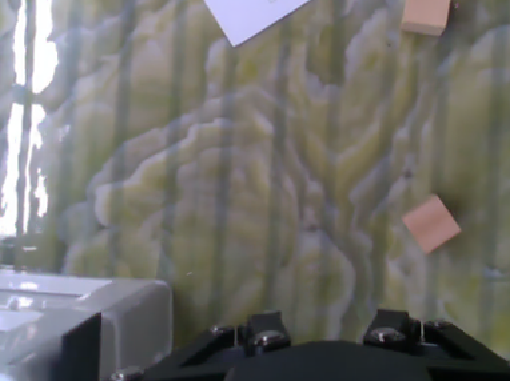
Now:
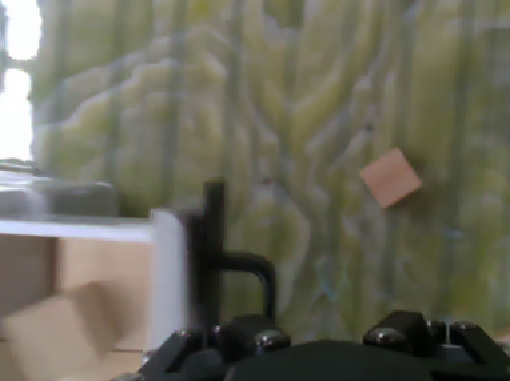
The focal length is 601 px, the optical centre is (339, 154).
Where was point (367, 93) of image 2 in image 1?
[406, 143]
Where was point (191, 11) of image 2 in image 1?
[239, 73]
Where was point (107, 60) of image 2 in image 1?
[165, 121]
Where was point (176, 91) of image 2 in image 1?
[228, 147]
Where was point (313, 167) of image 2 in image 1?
[357, 213]
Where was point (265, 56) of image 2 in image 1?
[308, 112]
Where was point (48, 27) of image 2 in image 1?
[108, 94]
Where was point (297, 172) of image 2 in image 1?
[342, 218]
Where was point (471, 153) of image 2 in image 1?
[506, 196]
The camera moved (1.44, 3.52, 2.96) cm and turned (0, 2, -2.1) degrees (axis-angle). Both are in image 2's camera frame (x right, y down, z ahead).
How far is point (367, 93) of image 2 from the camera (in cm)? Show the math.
In image 1: (406, 143)
Lens distortion: small
Without the rotation = (406, 143) rotated by (0, -2, 2.1) degrees = (385, 145)
Parallax in y = 145 − 93 = 52 px
Pixels from centre = 145 − 154 = -9 px
Depth = (focal length × move down − pixels from centre × move ahead) ÷ parallax = (601 × 3.52 − (-9) × 2.96) ÷ 52 = (2115.52 − (-26.64)) ÷ 52 = 2142.16 ÷ 52 = 41.2 cm
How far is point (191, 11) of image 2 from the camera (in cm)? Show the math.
In image 1: (239, 73)
Lens distortion: small
Without the rotation = (239, 73) rotated by (0, -2, 2.1) degrees = (220, 68)
Parallax in y = 68 − 11 = 57 px
Pixels from centre = 68 − 154 = -86 px
Depth = (focal length × move down − pixels from centre × move ahead) ÷ parallax = (601 × 3.52 − (-86) × 2.96) ÷ 57 = (2115.52 − (-254.56)) ÷ 57 = 2370.08 ÷ 57 = 41.6 cm
